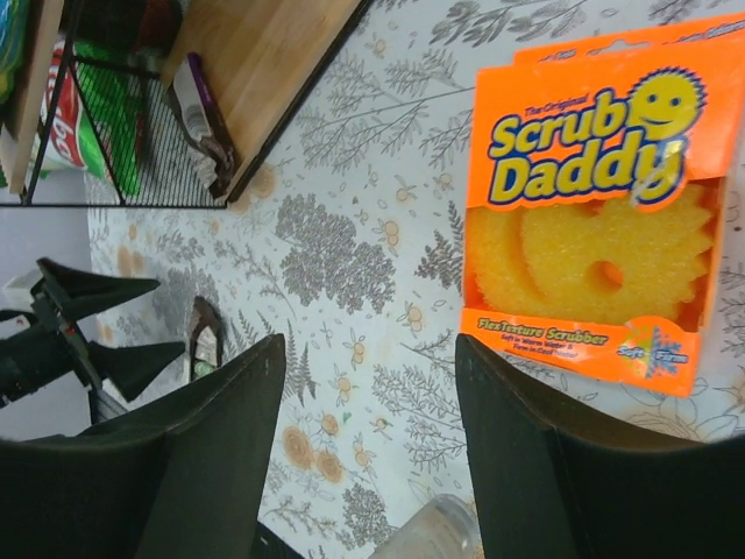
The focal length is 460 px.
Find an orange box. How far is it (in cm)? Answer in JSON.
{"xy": [607, 136], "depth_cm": 18.2}
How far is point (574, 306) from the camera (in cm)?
20.2
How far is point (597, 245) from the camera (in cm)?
19.3
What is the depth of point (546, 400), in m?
0.089
